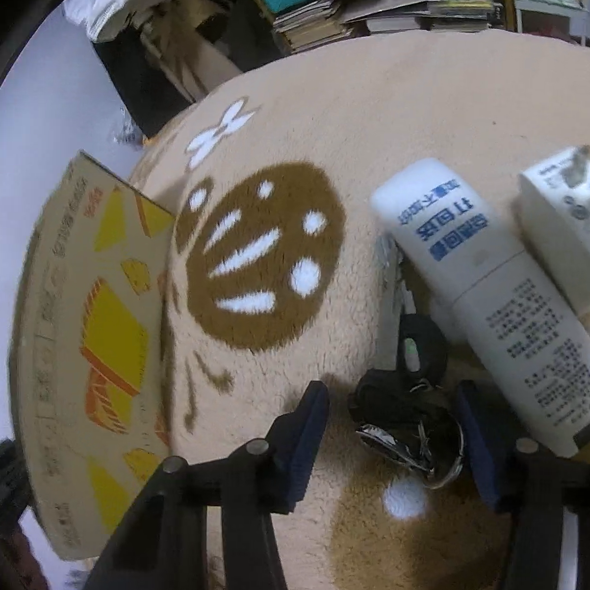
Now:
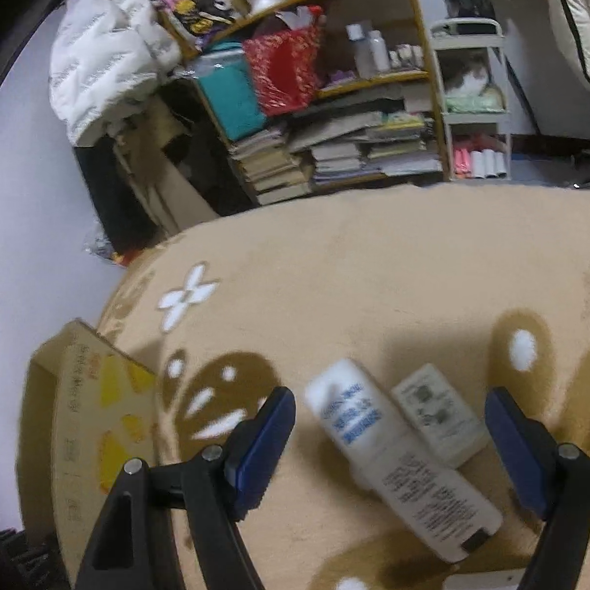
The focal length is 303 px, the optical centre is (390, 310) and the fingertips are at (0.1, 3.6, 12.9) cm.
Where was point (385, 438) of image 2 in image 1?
[492, 256]
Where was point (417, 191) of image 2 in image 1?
[503, 33]
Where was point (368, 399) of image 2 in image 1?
[469, 200]
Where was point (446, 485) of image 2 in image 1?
[570, 338]
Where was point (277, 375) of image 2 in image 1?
[332, 183]
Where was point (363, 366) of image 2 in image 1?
[455, 169]
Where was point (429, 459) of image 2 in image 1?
[551, 295]
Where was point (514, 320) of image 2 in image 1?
out of view
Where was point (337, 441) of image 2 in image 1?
[421, 258]
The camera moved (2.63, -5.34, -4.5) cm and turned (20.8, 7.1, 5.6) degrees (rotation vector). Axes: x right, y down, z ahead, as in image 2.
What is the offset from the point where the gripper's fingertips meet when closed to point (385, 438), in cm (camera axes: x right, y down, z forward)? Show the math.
Match in image 1: (492, 256)
Lens distortion: too large to triangulate
Depth ≈ 15.2 cm
Right of the camera ≈ -0.3 cm
Down from the camera ≈ 6.8 cm
From the fingertips = (right, down, depth) − fingertips = (-0.3, 6.8, 15.2) − (0.1, 3.6, 12.9) = (-0.4, 3.2, 2.3) cm
Between the fingers? no
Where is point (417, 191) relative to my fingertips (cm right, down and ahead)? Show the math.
Match in image 1: (503, 33)
Lens distortion: too large to triangulate
Depth ≈ 30.2 cm
Right of the camera ≈ 2.9 cm
Down from the camera ≈ -12.7 cm
From the fingertips = (right, down, depth) − fingertips = (2.9, -12.7, 30.2) − (0.1, 3.6, 12.9) = (2.8, -16.3, 17.3) cm
Between the fingers? no
